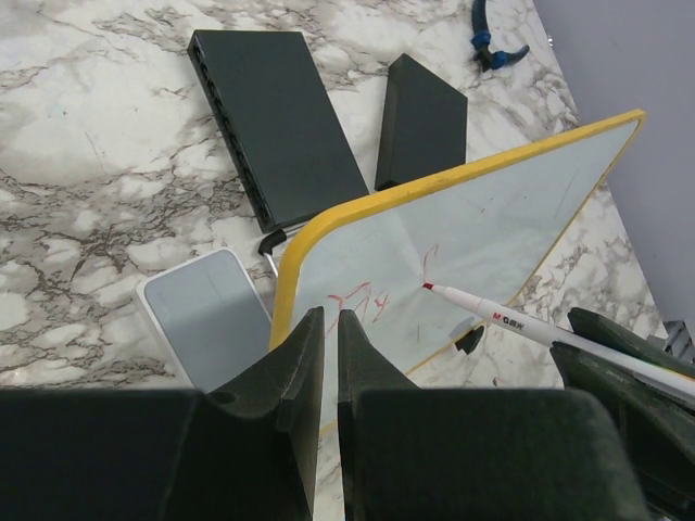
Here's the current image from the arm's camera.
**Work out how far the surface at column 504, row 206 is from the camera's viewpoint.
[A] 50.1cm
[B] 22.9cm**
[B] 22.9cm

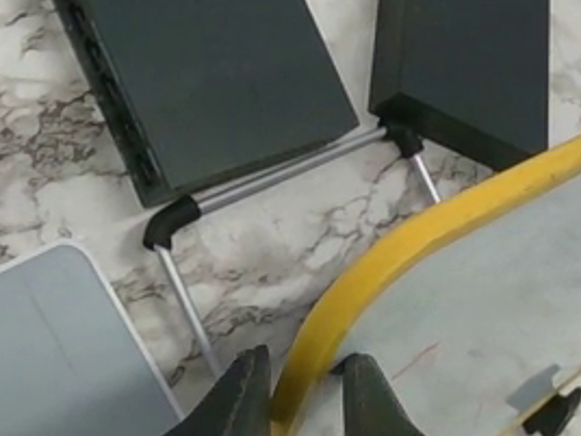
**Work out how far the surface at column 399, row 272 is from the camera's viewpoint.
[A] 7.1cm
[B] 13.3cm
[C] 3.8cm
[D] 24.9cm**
[B] 13.3cm

